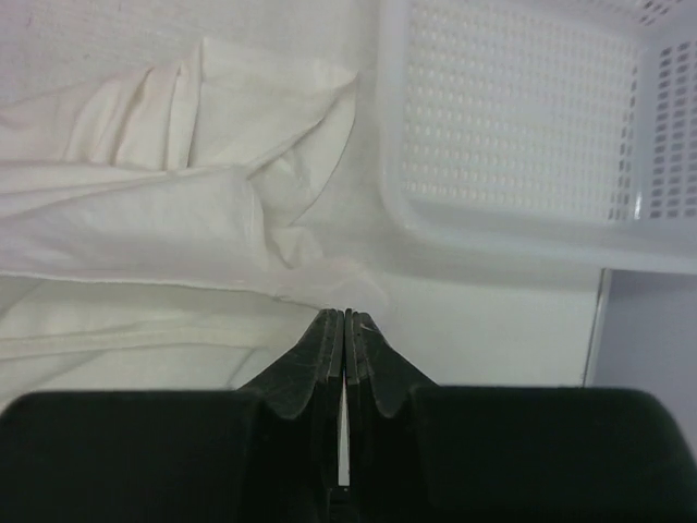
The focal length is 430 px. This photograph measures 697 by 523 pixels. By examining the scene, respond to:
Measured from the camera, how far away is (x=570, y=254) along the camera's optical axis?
27.5 cm

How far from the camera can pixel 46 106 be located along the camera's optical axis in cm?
27.1

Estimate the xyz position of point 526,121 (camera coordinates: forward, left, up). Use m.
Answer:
(0.380, -0.161, 0.124)

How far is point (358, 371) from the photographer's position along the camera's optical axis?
0.089m

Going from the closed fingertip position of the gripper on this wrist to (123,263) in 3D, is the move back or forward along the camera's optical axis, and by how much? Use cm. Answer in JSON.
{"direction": "forward", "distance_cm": 9.4}

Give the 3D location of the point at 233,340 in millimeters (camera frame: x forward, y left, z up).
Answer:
(300, 79, -56)

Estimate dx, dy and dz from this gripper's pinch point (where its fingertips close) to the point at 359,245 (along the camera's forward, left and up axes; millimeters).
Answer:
(186, -14, 30)

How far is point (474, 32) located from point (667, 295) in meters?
0.307

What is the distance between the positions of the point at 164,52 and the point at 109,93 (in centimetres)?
4.8

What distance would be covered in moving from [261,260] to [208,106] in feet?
0.382

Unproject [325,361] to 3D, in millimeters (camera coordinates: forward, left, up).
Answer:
(94, 5, -22)

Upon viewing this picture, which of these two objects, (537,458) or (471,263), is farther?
(471,263)

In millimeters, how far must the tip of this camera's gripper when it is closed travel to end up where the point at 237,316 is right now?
169

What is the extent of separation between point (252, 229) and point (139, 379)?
0.126 meters

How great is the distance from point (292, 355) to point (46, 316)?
0.242 meters

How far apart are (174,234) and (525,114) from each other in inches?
12.28

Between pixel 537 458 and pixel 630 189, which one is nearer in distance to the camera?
pixel 537 458

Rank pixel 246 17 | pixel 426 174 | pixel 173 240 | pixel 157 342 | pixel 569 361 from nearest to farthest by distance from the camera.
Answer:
pixel 173 240
pixel 157 342
pixel 246 17
pixel 426 174
pixel 569 361

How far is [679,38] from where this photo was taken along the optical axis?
0.399m

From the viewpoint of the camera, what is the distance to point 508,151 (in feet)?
1.228

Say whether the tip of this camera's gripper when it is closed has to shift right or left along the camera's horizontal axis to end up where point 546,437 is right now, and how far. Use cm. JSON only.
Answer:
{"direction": "right", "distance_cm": 1.7}

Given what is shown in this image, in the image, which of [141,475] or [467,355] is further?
[467,355]

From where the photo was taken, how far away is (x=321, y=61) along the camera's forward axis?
32.6 cm

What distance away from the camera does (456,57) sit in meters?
0.358

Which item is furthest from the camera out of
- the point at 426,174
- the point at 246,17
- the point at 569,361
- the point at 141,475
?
the point at 569,361

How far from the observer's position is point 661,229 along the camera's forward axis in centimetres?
40.2

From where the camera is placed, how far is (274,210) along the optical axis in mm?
315
